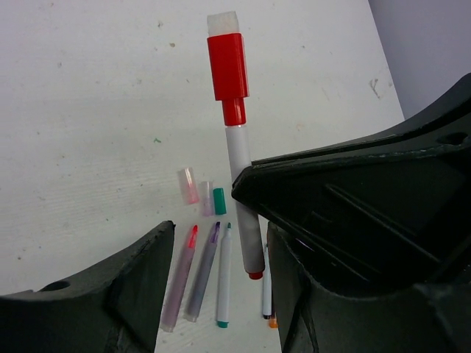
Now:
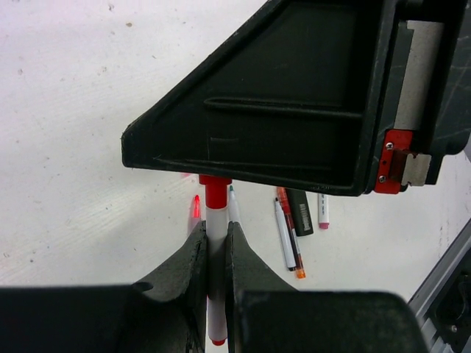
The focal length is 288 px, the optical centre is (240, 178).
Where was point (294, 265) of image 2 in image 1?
[269, 313]
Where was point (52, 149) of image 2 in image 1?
[69, 148]
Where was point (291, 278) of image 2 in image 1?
[264, 325]
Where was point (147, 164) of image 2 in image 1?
moved
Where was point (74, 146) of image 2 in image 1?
[91, 150]
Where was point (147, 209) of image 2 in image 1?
[145, 229]
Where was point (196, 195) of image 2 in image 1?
[195, 226]
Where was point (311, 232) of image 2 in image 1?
hidden
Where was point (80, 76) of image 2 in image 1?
[115, 82]
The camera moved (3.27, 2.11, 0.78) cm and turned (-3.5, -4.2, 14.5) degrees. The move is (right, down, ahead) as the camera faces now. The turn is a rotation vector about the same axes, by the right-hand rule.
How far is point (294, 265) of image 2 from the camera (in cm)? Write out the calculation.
Same point in image 1: (269, 313)
Lens distortion: small
Without the rotation = (269, 313) rotated by (3.5, 4.2, -14.5) degrees = (320, 280)
Parallax in x = 320 - 294 = 26 px
Pixels from centre = 320 - 240 = 80 px
Depth = (focal length * move right - pixels from centre * move ahead) / parallax = (288 * 3.27 - 80 * 0.78) / 26 = (941.76 - 62.4) / 26 = 879.36 / 26 = 33.8 cm
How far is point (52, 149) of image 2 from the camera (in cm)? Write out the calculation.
Same point in image 1: (69, 148)
Lens distortion: small
Without the rotation = (69, 148) rotated by (3.5, 4.2, -14.5) degrees = (92, 172)
Parallax in x = 92 - 52 = 40 px
Pixels from centre = 92 - 240 = -148 px
Depth = (focal length * move right - pixels from centre * move ahead) / parallax = (288 * 3.27 - (-148) * 0.78) / 40 = (941.76 - (-115.44)) / 40 = 1057.2 / 40 = 26.4 cm
